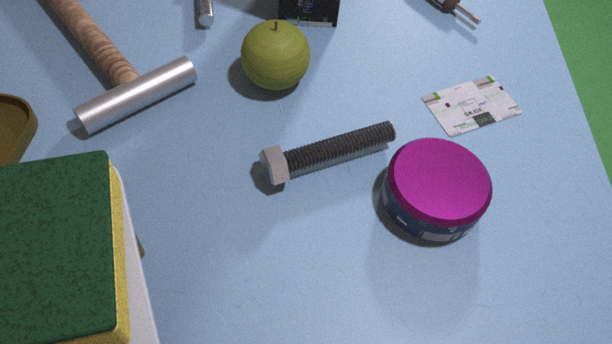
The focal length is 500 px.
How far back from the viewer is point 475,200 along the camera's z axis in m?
0.39

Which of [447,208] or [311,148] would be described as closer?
[447,208]

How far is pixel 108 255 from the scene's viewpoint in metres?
0.24

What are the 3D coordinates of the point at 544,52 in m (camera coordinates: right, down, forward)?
(0.259, -0.129, 0.538)

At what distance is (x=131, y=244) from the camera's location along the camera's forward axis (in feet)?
0.92

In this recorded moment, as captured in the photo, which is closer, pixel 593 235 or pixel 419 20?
pixel 593 235

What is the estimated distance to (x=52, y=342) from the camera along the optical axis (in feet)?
0.72

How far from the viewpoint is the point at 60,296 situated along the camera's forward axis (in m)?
0.23

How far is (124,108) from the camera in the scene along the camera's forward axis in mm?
437

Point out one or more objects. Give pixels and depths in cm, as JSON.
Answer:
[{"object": "can", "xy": [436, 189], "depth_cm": 39.1}, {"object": "hammer", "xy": [118, 72], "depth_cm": 45.0}, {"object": "bolt", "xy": [322, 151], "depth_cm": 41.9}, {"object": "card", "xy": [470, 105], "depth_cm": 48.8}]

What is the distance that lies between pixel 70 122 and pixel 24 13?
16.4 cm

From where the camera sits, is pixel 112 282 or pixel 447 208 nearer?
pixel 112 282

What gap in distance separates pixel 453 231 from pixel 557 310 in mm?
98

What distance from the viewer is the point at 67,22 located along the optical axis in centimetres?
48.9

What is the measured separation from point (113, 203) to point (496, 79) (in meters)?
0.40

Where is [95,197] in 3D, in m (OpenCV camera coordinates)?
(-0.109, 0.013, 0.257)

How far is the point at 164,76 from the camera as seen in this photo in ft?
1.48

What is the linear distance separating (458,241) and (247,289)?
0.17 meters
